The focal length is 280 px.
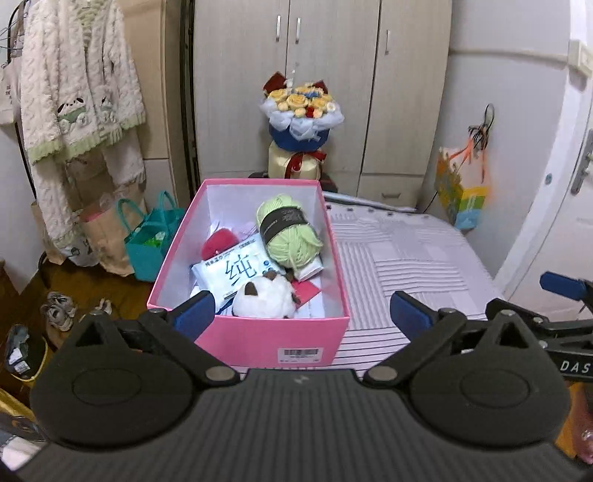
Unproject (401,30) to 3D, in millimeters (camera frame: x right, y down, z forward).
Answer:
(413, -804, 854)

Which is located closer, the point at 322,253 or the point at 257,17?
the point at 322,253

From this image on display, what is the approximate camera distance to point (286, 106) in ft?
2.565

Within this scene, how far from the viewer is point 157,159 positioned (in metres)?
1.169

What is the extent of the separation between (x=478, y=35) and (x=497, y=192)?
2.148ft

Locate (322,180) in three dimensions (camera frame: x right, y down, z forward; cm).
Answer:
(9.1, -18.9, 105.8)

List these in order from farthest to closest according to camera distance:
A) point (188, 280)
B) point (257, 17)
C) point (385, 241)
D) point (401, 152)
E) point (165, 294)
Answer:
point (401, 152) → point (257, 17) → point (385, 241) → point (188, 280) → point (165, 294)

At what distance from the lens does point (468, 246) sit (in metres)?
0.567

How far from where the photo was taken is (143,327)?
0.078 m

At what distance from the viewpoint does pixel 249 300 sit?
32.6 centimetres

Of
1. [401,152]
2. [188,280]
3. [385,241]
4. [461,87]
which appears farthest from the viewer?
[401,152]

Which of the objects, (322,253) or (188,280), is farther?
(322,253)

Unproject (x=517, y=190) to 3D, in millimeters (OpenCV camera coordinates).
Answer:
(677, -120, 655)

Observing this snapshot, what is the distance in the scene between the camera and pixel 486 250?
0.820m

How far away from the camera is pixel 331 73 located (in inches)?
37.48

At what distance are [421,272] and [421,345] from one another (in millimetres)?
451

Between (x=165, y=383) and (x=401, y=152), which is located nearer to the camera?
(x=165, y=383)

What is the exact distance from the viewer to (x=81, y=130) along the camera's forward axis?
0.669 m

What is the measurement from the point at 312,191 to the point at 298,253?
14.6 cm

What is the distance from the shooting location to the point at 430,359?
6.5 centimetres

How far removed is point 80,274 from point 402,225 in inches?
62.43

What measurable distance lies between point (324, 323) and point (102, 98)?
107.1cm

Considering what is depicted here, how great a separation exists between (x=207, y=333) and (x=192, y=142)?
1.098 metres
